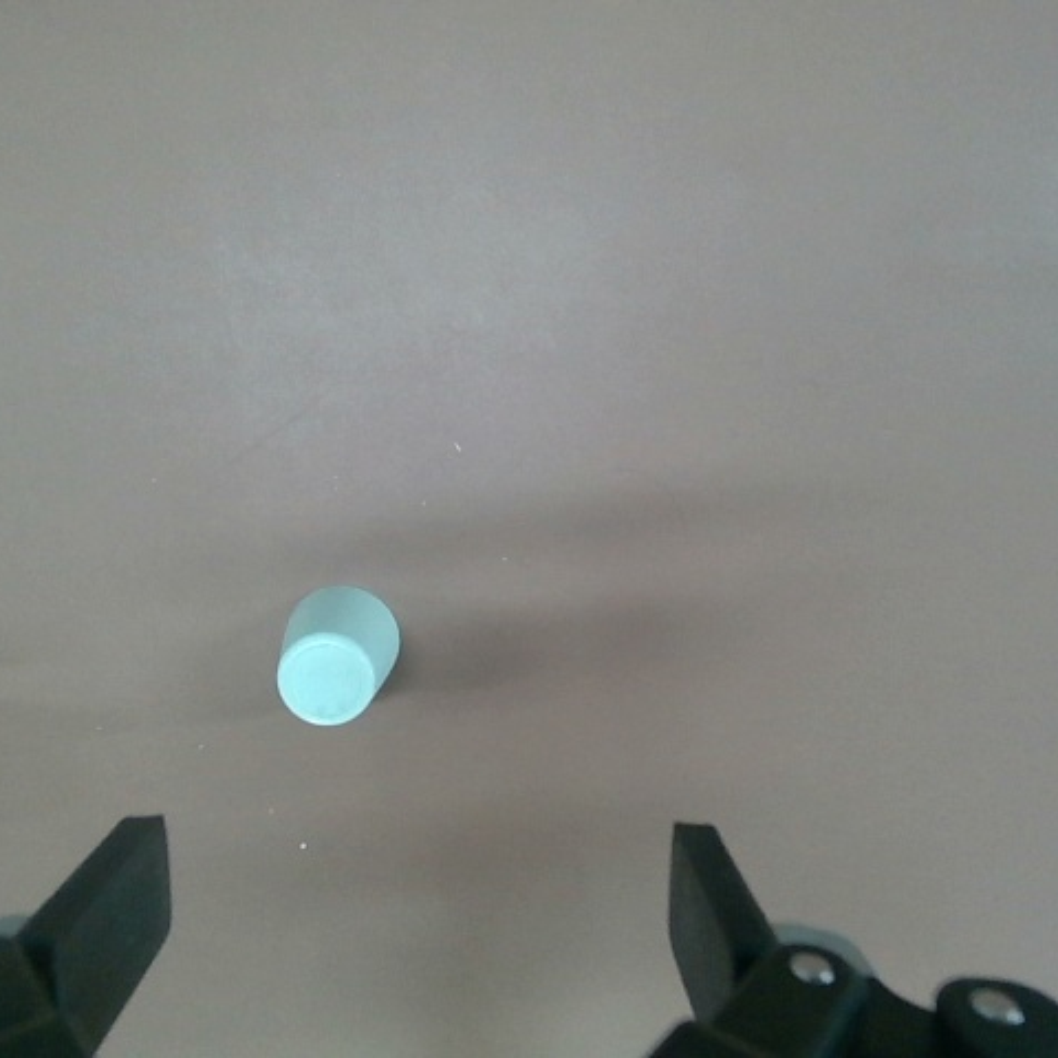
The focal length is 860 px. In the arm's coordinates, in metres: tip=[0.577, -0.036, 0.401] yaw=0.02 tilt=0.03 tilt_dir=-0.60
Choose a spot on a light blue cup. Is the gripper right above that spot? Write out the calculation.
Light blue cup: at (342, 633)
Going straight down, the gripper lands at: (447, 542)
Gap right in the image ≈ -0.061 m
Gap up in the image ≈ -0.042 m
Image right, in the arm's axes = (cos(yaw), sin(yaw)) = (cos(0.02), sin(0.02)) = (1.000, 0.020)
Image up, in the arm's axes = (-sin(yaw), cos(yaw)) = (-0.020, 1.000)
Move = gap right × image right + gap up × image up = -0.061 × (1.000, 0.020) + (-0.042) × (-0.020, 1.000) = (-0.060, -0.043) m
Goal = tip + move = (0.577, -0.036) + (-0.060, -0.043) = (0.517, -0.079) m
Distance to move = √((-0.060)² + (-0.043)²) = 0.074 m
Lined up (within 0.02 m)? 0.074 ≥ 0.02, so no
